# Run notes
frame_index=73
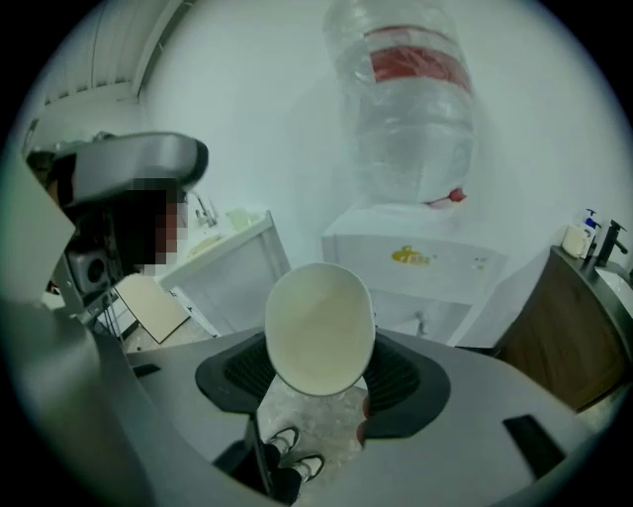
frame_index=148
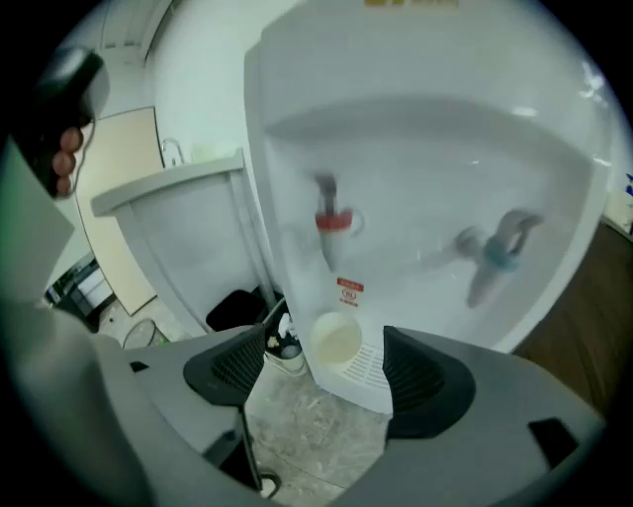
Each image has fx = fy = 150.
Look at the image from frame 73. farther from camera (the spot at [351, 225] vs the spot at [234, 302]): the spot at [234, 302]
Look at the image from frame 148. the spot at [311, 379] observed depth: 460 mm
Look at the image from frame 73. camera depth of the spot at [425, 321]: 244 mm
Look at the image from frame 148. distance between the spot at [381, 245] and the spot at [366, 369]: 256 mm
